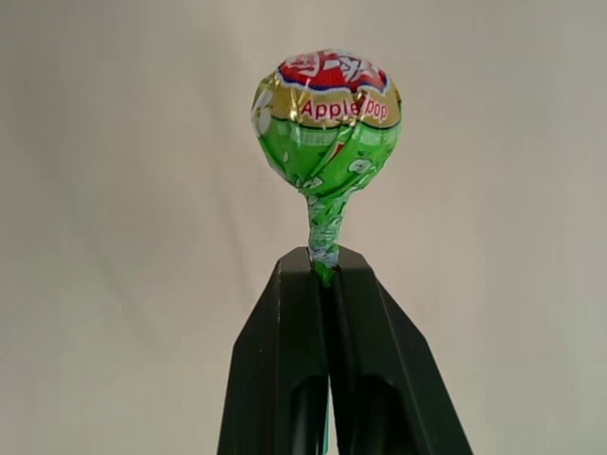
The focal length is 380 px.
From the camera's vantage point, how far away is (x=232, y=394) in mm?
61

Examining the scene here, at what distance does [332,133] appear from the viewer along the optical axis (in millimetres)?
69

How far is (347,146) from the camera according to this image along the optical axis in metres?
0.071

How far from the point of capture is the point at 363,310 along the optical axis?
2.71 inches

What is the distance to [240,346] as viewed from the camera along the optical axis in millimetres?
67

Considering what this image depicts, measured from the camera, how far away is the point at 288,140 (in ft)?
0.234

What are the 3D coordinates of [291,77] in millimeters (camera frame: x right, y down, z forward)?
(-1, -29, 73)

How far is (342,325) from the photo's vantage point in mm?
67

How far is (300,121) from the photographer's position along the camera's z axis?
7.0 cm

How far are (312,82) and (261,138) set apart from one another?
0.58 inches

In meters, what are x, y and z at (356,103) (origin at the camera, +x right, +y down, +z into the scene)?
(0.011, -0.023, 0.070)

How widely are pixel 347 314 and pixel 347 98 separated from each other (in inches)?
1.58

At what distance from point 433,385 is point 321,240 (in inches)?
1.41

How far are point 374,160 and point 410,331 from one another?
0.033 metres

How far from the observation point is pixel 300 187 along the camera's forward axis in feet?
0.245

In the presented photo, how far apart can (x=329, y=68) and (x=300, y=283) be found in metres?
0.043

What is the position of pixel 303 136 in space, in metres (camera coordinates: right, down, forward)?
(0.001, -0.017, 0.070)
